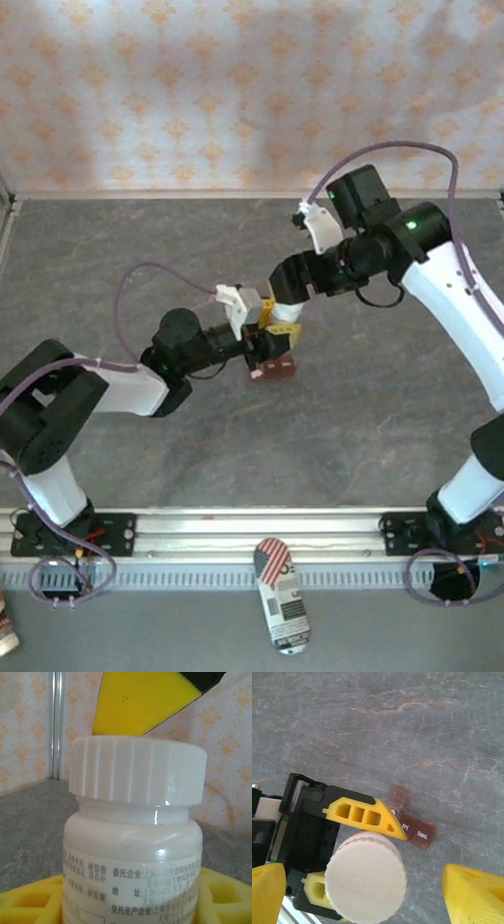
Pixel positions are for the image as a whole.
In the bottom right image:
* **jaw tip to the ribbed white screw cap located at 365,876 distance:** 6 mm
